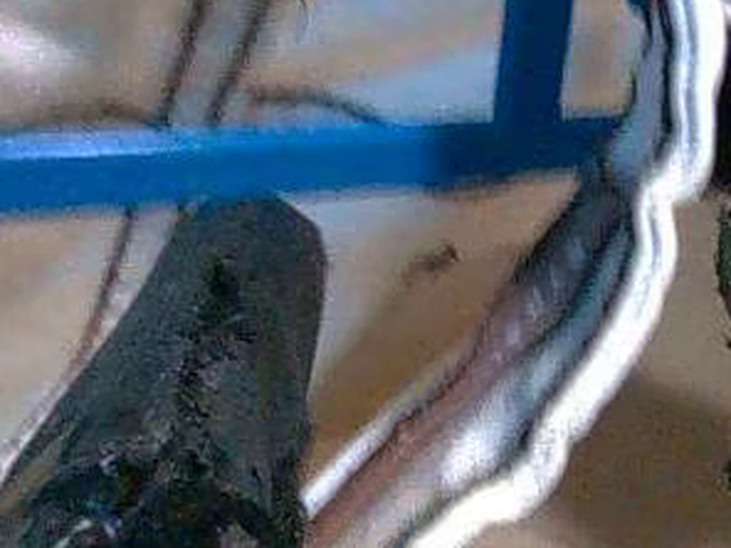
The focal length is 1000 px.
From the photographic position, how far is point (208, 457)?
0.07 m

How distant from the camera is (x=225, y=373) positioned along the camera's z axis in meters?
0.07

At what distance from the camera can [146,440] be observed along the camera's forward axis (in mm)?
64

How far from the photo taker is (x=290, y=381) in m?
0.08

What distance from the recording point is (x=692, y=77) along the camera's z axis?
0.307 ft

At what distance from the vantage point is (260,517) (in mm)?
69

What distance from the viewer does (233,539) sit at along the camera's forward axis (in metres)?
0.07

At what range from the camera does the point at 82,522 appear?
0.06 meters
